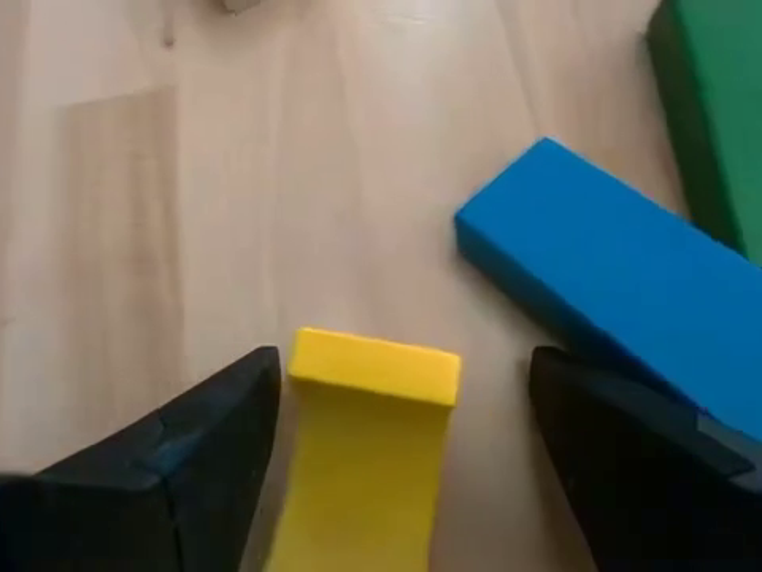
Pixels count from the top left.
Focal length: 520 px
Hey, is the yellow block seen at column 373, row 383 within 3.7 cm of your fingertips right now? Yes
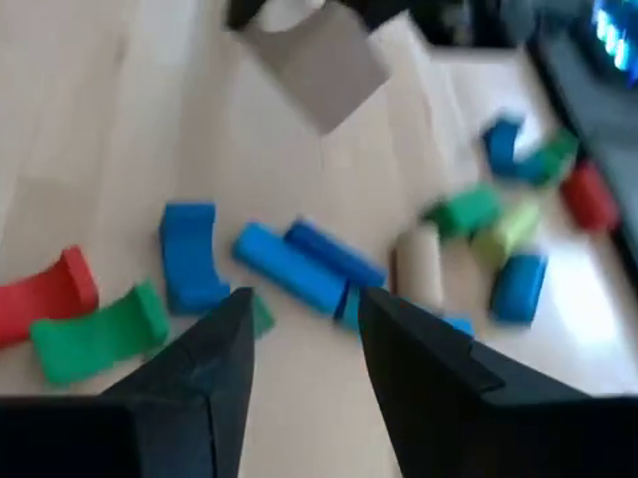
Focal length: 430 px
Hey, is the green block seen at column 85, row 343 within 30 cm of your fingertips right now? Yes
